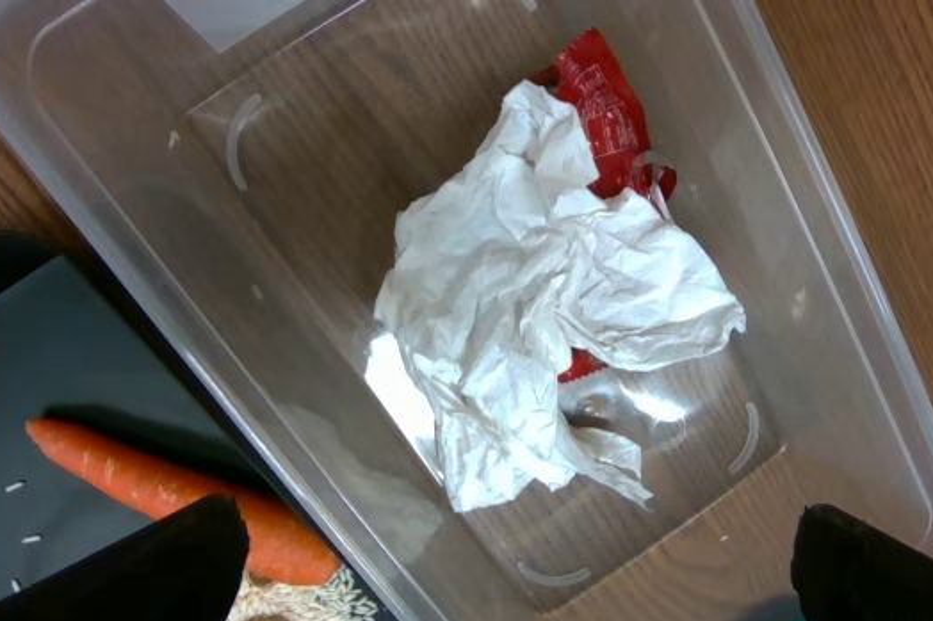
Q1. how far left or right do the fingers have to go to be in line with the carrot near (x=154, y=486)
Report lengths in metres. Number only. Use signs: + is right.
A1. -0.147

Q2. What's the approach-axis offset to the carrot near (x=154, y=486) from the fingertips? Report lengths in metres. Number only.
A2. 0.105

